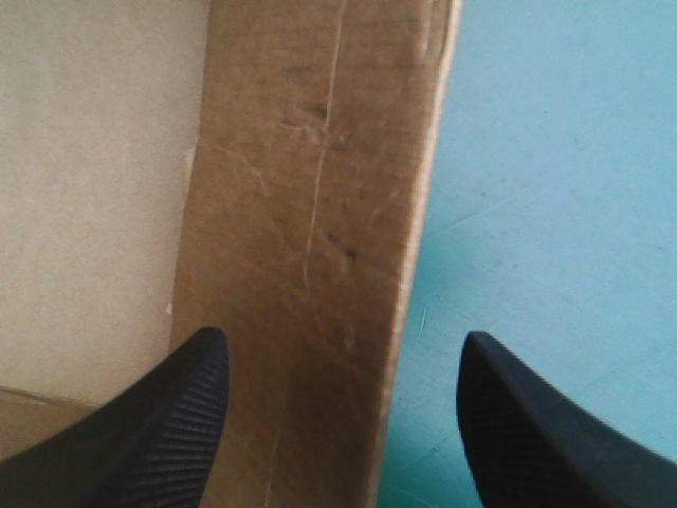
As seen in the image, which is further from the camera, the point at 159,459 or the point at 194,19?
the point at 194,19

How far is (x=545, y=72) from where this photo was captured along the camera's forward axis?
0.205m

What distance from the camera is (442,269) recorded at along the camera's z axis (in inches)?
8.33

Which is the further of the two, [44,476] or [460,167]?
[460,167]

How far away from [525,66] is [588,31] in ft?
0.089

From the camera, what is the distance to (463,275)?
21.1 cm

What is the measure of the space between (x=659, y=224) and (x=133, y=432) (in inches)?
8.01

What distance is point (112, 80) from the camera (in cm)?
20.0

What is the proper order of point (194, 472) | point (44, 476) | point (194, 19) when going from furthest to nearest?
point (194, 19) > point (194, 472) > point (44, 476)

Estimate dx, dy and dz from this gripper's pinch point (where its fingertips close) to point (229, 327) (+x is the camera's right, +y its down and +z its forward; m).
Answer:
(-0.034, -0.003, 0.033)

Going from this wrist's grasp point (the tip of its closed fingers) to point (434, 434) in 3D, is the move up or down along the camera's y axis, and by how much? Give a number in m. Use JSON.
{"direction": "down", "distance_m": 0.052}

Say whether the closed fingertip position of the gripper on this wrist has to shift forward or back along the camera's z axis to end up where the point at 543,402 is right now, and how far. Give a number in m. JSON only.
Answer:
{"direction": "back", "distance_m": 0.034}

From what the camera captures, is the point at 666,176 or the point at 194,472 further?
the point at 666,176

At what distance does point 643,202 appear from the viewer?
0.205 metres

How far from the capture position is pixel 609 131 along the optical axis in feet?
0.673

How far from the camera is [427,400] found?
8.48 inches

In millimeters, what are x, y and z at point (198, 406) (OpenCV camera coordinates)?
(-26, 34, 100)

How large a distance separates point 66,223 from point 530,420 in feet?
0.604

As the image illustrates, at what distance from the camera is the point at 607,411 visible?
210 millimetres

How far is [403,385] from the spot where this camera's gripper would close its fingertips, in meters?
0.102

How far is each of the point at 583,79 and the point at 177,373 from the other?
0.186 metres

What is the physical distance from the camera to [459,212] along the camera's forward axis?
21.0 cm

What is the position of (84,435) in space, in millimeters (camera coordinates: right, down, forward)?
(-36, 29, 76)

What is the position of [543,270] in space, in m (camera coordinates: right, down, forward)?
(0.082, 0.016, 0.209)

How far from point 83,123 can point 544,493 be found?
194 mm

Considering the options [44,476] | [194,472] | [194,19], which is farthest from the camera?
[194,19]

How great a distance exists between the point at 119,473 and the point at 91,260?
0.156 meters
